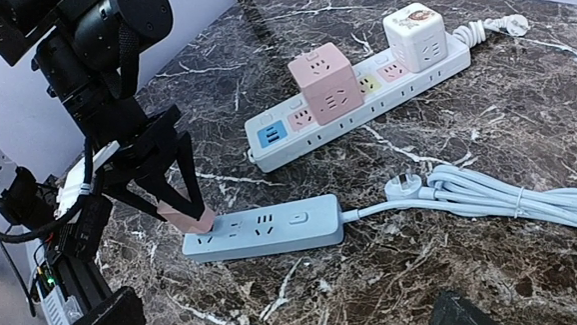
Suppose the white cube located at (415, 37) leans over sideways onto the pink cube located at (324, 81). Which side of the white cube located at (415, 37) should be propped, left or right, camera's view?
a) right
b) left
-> b) left
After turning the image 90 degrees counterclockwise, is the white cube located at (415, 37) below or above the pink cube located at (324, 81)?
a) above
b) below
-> a) above
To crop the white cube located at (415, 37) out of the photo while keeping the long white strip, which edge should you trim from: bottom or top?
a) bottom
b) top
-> b) top
